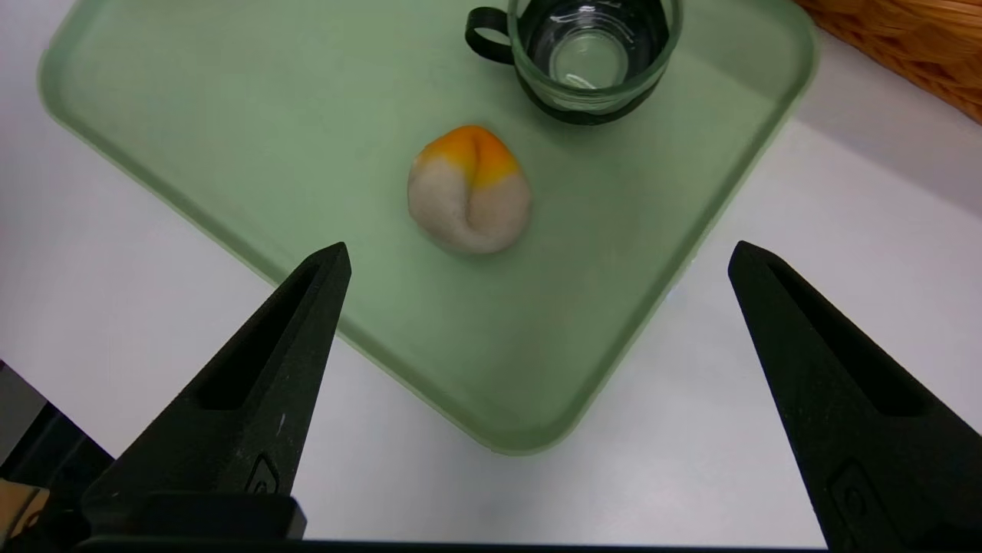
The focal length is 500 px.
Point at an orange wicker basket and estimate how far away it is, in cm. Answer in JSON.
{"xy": [918, 35], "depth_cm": 21.0}
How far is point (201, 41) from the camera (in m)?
0.30
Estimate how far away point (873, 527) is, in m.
0.07
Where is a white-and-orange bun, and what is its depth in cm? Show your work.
Pixel: (469, 187)
Edges: (430, 144), (507, 246)
Span in the image = √((507 - 430)² + (246 - 144)²) = 128 px
Physical span ≈ 5.9 cm
Distance from the camera = focal length × physical span / span in the image = 500 × 5.9 / 128 = 23.0 cm
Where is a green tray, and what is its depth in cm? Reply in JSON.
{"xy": [264, 104], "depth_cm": 29.0}
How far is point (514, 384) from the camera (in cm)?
26.0
